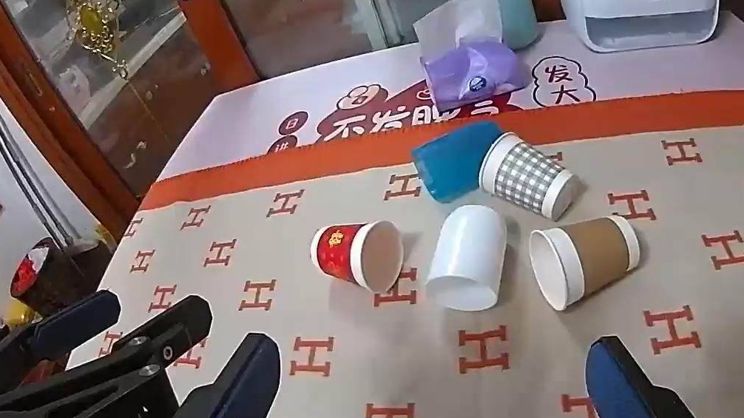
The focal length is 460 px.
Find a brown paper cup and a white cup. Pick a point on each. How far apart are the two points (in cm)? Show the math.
Brown paper cup: pixel (583, 257), depth ≈ 37.3 cm
White cup: pixel (464, 280), depth ≈ 40.5 cm
Offset in the image plane ≈ 10.3 cm
Depth offset = 40.5 - 37.3 = 3.2 cm
Total distance = √(offset in the image plane² + depth offset²) = √(10.3² + 3.2²) = 10.8 cm
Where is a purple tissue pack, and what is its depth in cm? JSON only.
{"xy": [476, 70], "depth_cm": 63.5}
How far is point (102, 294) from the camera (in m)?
0.189
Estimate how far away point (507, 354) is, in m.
0.399
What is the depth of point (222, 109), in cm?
89.8
